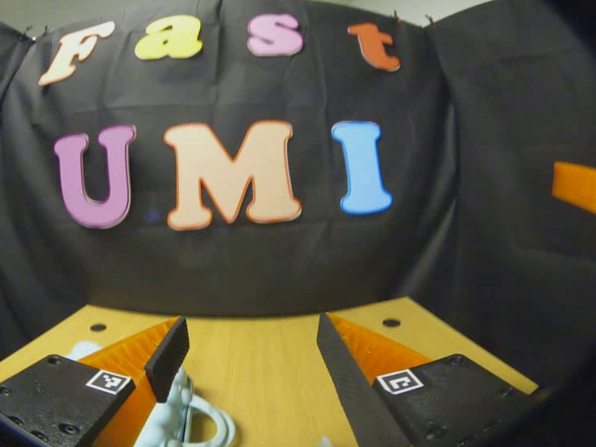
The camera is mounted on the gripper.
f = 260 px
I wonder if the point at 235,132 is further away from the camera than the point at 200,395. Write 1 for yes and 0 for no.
1

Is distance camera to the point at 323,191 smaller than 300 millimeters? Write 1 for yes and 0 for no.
0

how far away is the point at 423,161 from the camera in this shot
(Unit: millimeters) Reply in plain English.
The point at 423,161 sits 678 millimeters from the camera.

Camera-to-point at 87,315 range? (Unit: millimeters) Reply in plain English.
The z-distance from the camera to the point at 87,315 is 542 millimeters.

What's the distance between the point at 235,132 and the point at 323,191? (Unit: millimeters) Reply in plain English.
The Euclidean distance from the point at 235,132 to the point at 323,191 measures 292 millimeters.

